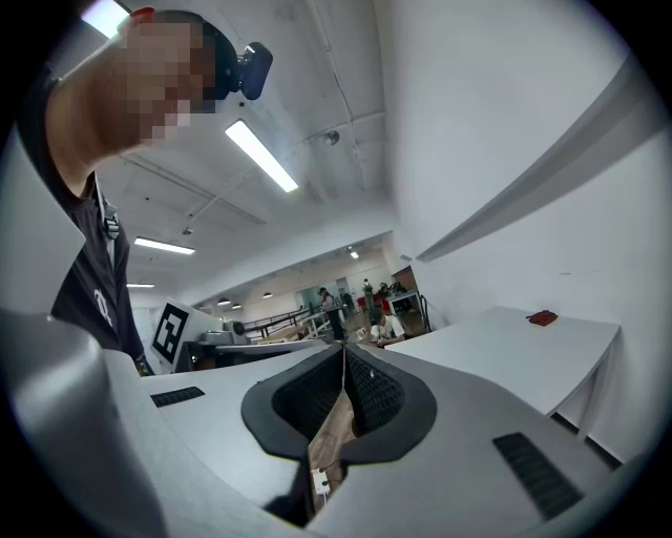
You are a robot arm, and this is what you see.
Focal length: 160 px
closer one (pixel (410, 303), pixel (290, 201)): Pixel (290, 201)
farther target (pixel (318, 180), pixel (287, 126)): Pixel (318, 180)
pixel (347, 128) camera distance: 155 cm
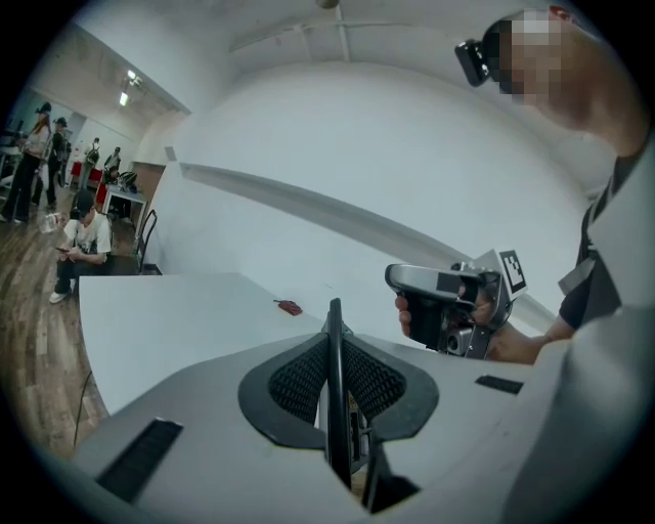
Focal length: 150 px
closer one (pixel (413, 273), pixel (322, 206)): Pixel (413, 273)
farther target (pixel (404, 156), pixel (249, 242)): Pixel (249, 242)
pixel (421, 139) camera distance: 68 cm
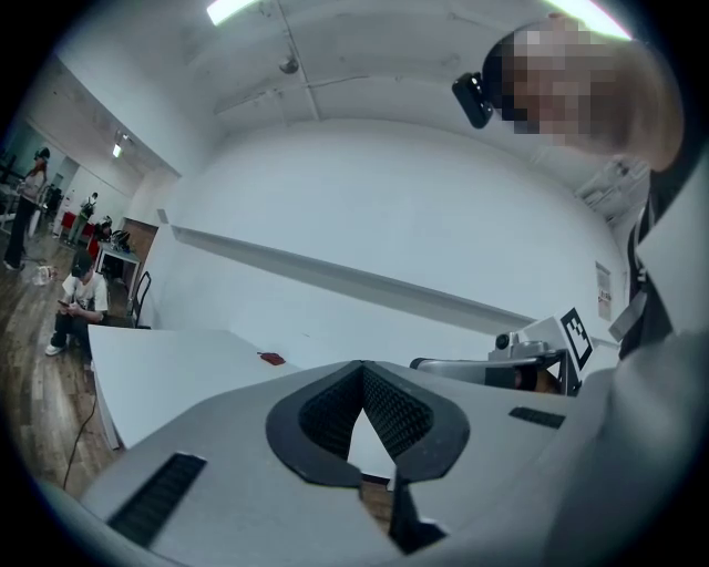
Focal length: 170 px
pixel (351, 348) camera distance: 96 cm
